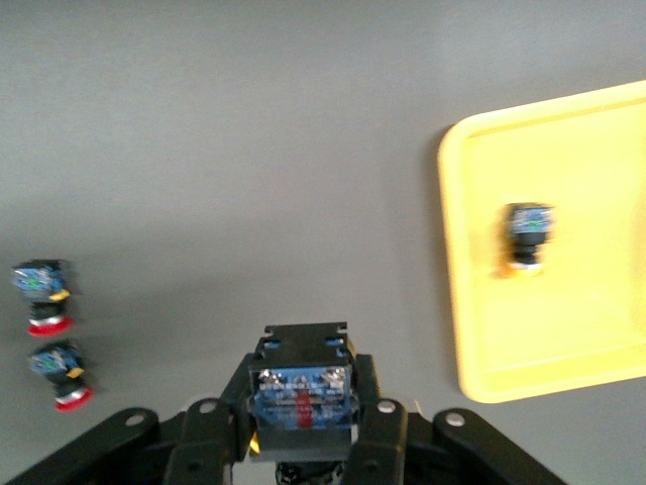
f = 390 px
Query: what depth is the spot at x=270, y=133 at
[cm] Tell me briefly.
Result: It's 38.9 cm away.
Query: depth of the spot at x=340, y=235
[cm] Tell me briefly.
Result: Its depth is about 42.4 cm.
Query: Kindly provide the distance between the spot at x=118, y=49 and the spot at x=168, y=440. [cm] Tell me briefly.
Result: My estimate is 37.7 cm.
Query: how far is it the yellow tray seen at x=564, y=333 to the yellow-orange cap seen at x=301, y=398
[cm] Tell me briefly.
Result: 45.3 cm or so.
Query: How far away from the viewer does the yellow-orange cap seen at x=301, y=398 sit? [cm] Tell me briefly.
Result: It's 12.9 cm away.
